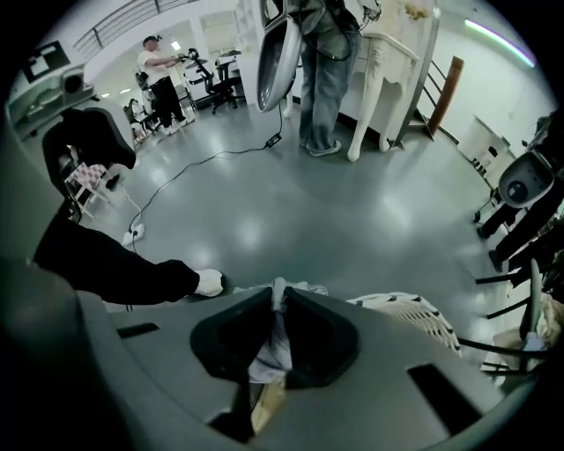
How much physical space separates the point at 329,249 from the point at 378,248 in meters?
0.233

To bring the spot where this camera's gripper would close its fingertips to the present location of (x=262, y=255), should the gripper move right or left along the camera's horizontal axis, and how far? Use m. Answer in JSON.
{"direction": "left", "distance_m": 0.075}

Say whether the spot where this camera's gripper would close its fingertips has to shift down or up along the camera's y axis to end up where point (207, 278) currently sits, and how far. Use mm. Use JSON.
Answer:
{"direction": "down", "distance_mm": 160}

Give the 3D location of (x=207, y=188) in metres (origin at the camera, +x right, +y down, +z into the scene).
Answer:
(-0.469, -0.213, 0.766)

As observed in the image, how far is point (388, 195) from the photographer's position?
2.115 ft

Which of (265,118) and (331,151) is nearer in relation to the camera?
(331,151)

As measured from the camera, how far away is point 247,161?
2.824 ft

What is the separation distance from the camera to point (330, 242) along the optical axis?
54.8 cm

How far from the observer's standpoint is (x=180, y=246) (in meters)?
0.588

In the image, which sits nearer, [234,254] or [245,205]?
[234,254]

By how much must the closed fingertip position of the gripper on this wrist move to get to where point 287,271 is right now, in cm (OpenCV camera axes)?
(3.0, 14.0, 39.9)

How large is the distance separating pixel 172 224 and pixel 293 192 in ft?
2.397

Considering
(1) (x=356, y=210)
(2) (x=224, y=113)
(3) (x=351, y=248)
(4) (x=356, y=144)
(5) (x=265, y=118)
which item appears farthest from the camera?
(2) (x=224, y=113)

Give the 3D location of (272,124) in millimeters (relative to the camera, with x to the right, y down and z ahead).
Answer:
(-91, -964, 1139)

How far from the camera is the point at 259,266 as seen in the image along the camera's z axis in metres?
0.522

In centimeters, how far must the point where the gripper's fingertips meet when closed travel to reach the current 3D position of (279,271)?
42.5

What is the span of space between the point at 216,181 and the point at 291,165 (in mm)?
491

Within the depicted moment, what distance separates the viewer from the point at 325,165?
0.786 m

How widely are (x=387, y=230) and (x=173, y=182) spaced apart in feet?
4.723

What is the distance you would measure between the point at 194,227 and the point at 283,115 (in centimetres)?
137.6

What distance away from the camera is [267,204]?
665mm

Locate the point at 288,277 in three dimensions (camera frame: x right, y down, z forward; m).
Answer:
(0.026, 0.215, 0.495)

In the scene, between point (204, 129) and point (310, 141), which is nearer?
point (310, 141)

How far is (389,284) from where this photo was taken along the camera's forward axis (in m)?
0.437

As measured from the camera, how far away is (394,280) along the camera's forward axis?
0.440m

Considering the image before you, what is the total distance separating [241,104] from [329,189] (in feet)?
7.400

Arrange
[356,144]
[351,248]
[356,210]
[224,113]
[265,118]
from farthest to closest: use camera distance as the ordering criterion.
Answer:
[224,113]
[265,118]
[356,144]
[356,210]
[351,248]
